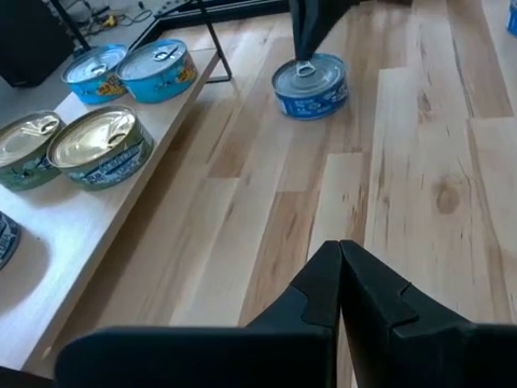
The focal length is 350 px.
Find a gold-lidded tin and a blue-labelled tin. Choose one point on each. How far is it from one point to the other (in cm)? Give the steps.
Gold-lidded tin: pixel (100, 150), depth ≈ 30.8 cm
Blue-labelled tin: pixel (155, 70), depth ≈ 38.0 cm
Offset across the image ≈ 9.8 cm
Depth offset = 38.0 − 30.8 = 7.2 cm
Total distance = √(offset across the image² + depth offset²) = √(9.8² + 7.2²) = 12.2 cm
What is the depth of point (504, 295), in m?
0.23
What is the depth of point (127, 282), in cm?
30.2
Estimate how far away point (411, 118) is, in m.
0.36
